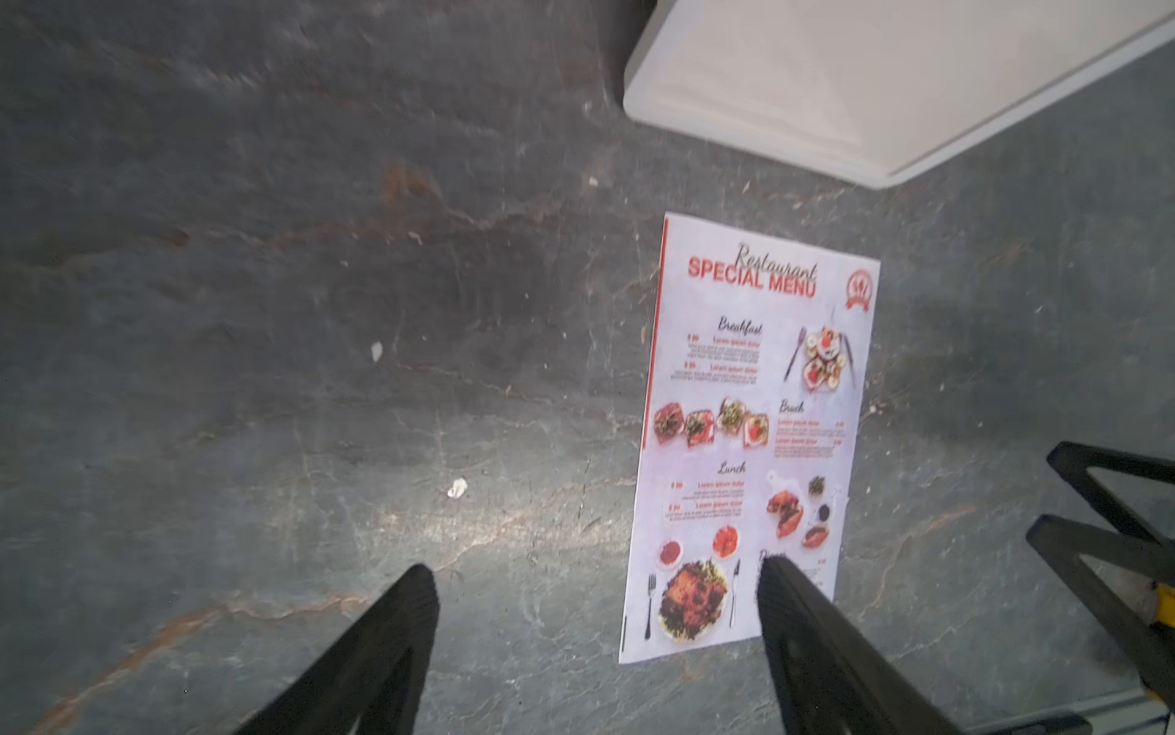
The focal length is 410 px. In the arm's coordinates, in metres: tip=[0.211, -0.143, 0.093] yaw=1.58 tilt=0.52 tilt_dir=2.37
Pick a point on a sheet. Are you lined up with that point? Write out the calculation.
Sheet: at (750, 432)
Where the gripper would land: (517, 460)
Gap right in the image ≈ 0.124 m
Gap up in the image ≈ 0.000 m
Image right, in the arm's axes = (cos(yaw), sin(yaw)) = (cos(1.58), sin(1.58)) = (-0.009, 1.000)
Image up, in the arm's axes = (-sin(yaw), cos(yaw)) = (-1.000, -0.009)
Move = gap right × image right + gap up × image up = 0.124 × (-0.009, 1.000) + 0.000 × (-1.000, -0.009) = (-0.001, 0.124) m
New position = tip + move = (0.211, -0.143) + (-0.001, 0.124) = (0.210, -0.019) m
Distance to move = √((-0.001)² + 0.124²) = 0.124 m
Lined up (within 0.02 m)? 0.124 ≥ 0.02, so no
